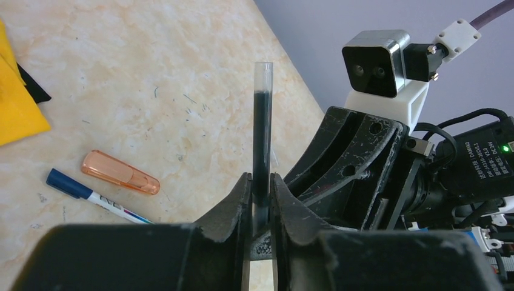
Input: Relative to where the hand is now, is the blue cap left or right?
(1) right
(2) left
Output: 2
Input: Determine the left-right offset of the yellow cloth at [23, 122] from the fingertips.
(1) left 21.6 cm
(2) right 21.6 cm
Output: 1
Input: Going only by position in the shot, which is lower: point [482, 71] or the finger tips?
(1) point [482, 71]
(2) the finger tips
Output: 2
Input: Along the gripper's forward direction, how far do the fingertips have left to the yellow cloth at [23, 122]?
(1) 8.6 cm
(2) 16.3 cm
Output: 1
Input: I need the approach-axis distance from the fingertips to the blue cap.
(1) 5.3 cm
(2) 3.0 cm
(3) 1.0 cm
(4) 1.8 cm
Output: 1
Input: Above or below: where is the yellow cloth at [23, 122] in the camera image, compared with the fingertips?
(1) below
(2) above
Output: 2
